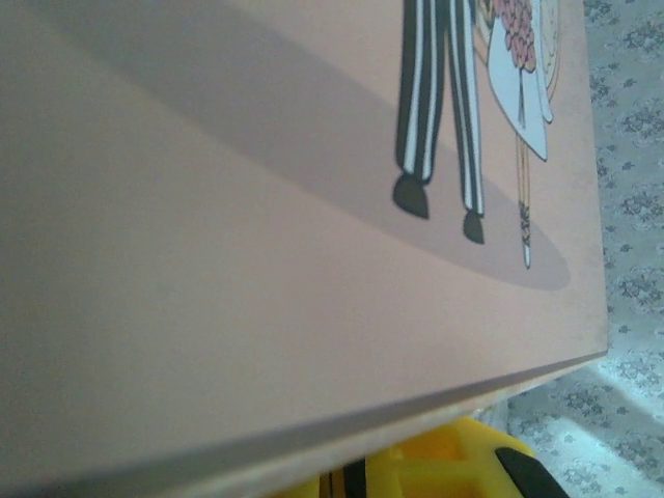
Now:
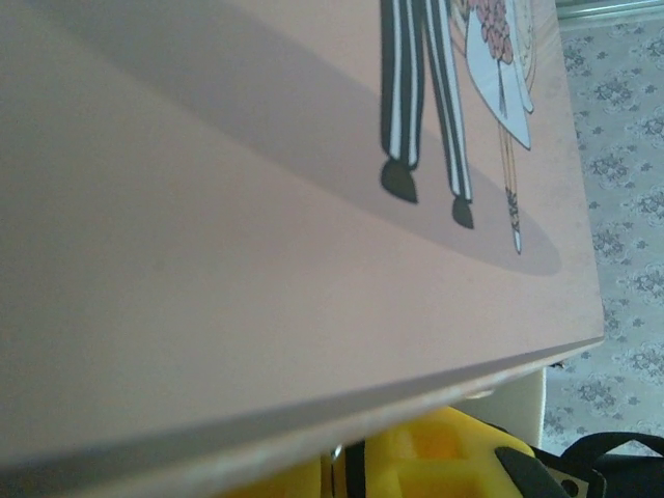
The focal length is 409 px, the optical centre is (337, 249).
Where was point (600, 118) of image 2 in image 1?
out of view
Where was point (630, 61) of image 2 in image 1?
out of view
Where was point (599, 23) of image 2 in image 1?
out of view
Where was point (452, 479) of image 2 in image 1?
on the gripper
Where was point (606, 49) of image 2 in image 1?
out of view
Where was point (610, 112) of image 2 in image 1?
out of view
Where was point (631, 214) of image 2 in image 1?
out of view
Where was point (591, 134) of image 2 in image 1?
out of view
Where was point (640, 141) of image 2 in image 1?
out of view
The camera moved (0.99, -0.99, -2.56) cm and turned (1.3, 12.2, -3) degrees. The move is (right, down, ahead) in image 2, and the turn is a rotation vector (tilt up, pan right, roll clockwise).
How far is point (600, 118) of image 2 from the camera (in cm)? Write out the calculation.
Match in image 1: out of view, so can't triangulate
Estimated depth: about 62.6 cm
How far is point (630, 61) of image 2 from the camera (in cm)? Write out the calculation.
Match in image 1: out of view, so can't triangulate
Estimated depth: about 61.3 cm
